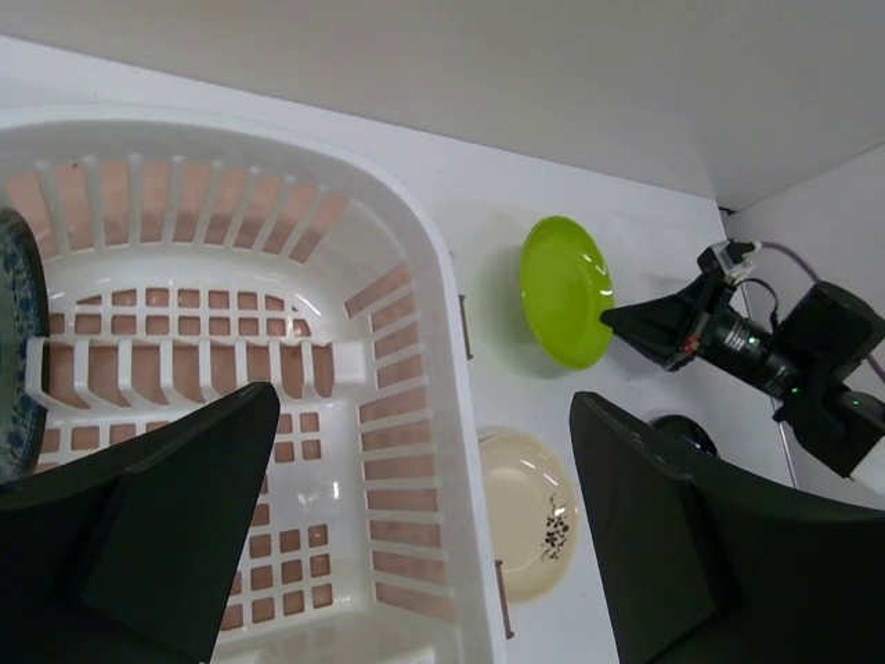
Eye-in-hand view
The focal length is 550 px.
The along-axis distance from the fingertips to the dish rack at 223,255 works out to 23cm.
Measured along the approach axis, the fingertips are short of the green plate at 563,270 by 33cm.
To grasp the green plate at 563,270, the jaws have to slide right.
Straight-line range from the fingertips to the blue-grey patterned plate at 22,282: 31cm.
